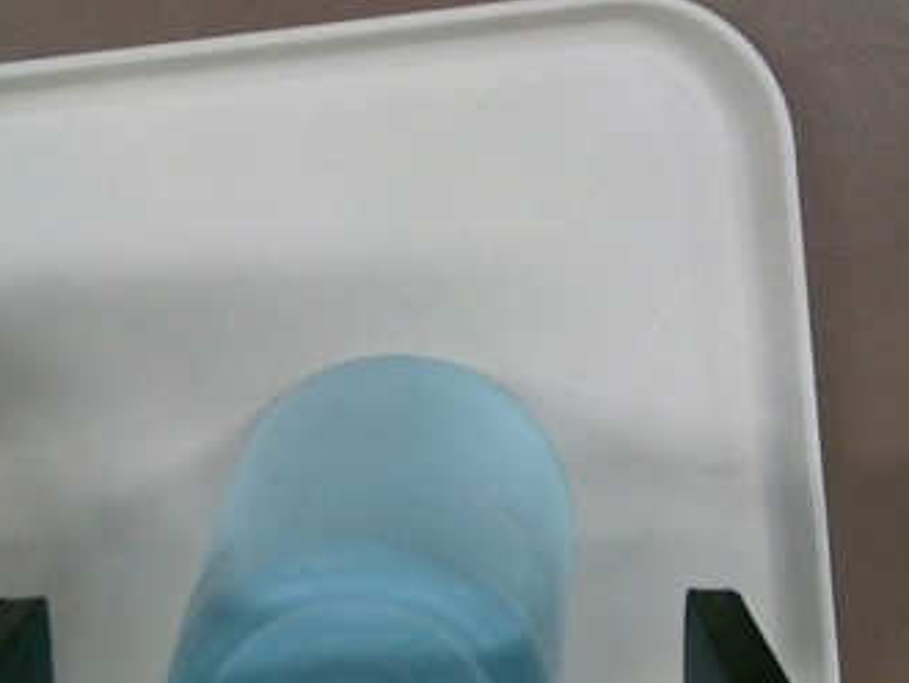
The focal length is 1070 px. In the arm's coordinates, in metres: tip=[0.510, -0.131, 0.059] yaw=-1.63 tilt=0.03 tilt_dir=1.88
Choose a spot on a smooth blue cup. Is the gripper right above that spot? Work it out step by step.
Smooth blue cup: at (367, 651)
Going straight down, the gripper lands at: (374, 613)
Error right in the image ≈ 0.002 m
Error up in the image ≈ 0.007 m, ignoring height (the point only appears below the landing spot because of the viewpoint)
Image right, in the arm's axes = (cos(yaw), sin(yaw)) = (cos(-1.63), sin(-1.63)) = (-0.059, -0.998)
Image up, in the arm's axes = (-sin(yaw), cos(yaw)) = (0.998, -0.059)
Move = error right × image right + error up × image up = 0.002 × (-0.059, -0.998) + 0.007 × (0.998, -0.059) = (0.007, -0.002) m
Target = tip + move = (0.510, -0.131) + (0.007, -0.002) = (0.517, -0.133) m
Length of the move = √(0.007² + (-0.002)²) = 0.007 m
Lined up (within 0.02 m)? 0.007 < 0.02, so yes
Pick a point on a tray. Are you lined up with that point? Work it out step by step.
Tray: at (37, 279)
Going straight down, the gripper lands at: (374, 613)
Error right in the image ≈ -0.077 m
Error up in the image ≈ 0.043 m
Image right, in the arm's axes = (cos(yaw), sin(yaw)) = (cos(-1.63), sin(-1.63)) = (-0.059, -0.998)
Image up, in the arm's axes = (-sin(yaw), cos(yaw)) = (0.998, -0.059)
Move = error right × image right + error up × image up = -0.077 × (-0.059, -0.998) + 0.043 × (0.998, -0.059) = (0.047, 0.074) m
Target = tip + move = (0.510, -0.131) + (0.047, 0.074) = (0.557, -0.057) m
Length of the move = √(0.047² + 0.074²) = 0.088 m
Lined up (within 0.02 m)? 0.088 ≥ 0.02, so no
